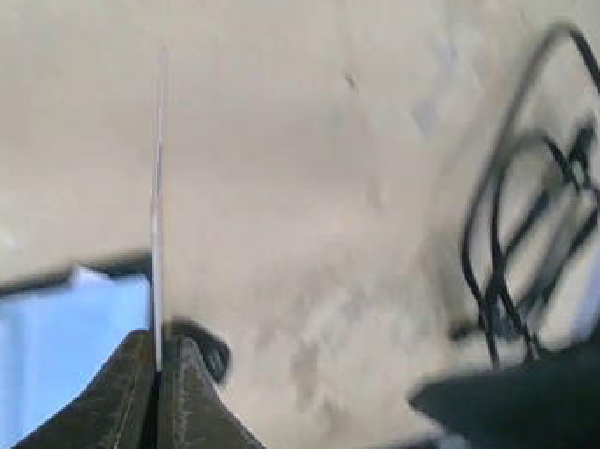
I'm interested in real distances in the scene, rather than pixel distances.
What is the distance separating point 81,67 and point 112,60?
0.049 ft

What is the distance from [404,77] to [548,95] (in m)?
0.178

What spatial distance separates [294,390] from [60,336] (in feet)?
0.627

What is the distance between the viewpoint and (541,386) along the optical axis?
293 mm

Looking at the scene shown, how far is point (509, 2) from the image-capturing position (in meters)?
0.504

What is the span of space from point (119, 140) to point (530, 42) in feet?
1.104

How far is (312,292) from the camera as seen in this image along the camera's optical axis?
45.0 centimetres

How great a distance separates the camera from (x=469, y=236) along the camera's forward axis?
20.34 inches

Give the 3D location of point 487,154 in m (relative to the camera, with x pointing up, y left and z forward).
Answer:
(0.049, -0.128, 0.543)

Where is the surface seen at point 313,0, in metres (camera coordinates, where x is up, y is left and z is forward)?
(0.111, -0.006, 0.375)

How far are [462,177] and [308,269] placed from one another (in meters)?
0.151

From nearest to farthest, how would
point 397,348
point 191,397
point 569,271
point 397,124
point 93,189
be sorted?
point 191,397 < point 93,189 < point 397,124 < point 397,348 < point 569,271

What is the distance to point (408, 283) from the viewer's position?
1.720 ft

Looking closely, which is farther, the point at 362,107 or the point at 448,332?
the point at 448,332

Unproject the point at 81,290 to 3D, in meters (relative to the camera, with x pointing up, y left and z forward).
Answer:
(-0.029, 0.095, 0.316)

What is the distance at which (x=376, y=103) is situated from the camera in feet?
1.435

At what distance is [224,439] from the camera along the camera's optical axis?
9.1 centimetres

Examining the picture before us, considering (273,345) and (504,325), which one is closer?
(273,345)

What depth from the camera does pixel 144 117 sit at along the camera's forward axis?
321mm

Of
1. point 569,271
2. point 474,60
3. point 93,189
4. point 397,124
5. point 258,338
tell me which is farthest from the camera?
point 569,271

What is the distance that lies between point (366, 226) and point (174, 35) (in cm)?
19.4

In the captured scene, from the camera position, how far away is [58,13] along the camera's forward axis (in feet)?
0.907

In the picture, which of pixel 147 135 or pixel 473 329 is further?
pixel 473 329
